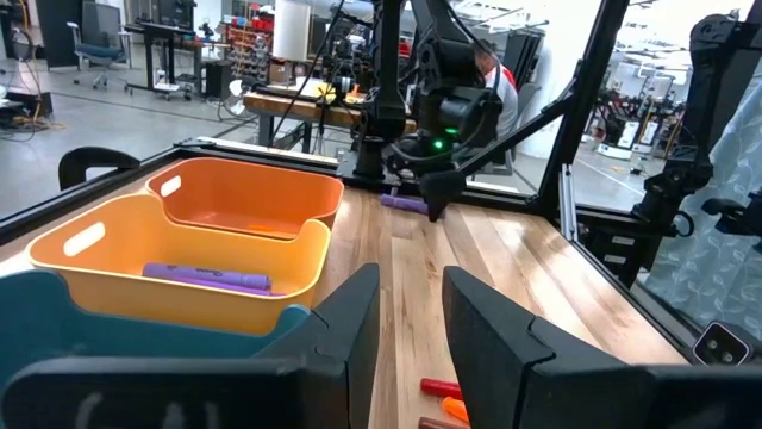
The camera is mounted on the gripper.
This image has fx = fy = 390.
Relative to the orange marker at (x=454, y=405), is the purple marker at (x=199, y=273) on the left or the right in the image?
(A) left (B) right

A

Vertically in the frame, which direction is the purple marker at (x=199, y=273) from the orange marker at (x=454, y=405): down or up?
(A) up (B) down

A

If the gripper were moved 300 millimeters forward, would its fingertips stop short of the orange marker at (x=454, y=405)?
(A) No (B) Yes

A

